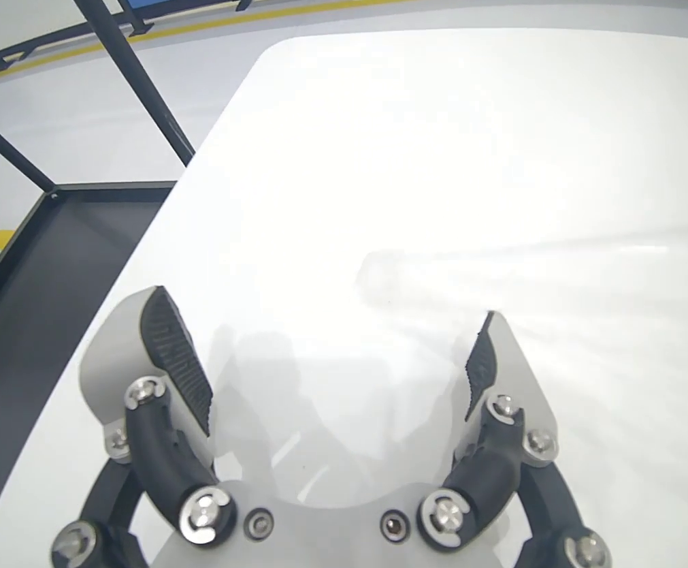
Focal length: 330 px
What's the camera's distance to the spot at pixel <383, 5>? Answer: I'd say 161.6 centimetres.
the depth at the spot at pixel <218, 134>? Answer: Around 23.8 centimetres.
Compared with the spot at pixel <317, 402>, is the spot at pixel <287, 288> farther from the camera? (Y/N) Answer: Y
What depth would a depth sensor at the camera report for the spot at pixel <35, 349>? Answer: Roughly 42.7 centimetres.
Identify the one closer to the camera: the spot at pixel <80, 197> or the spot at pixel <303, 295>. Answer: Should be the spot at pixel <303, 295>.
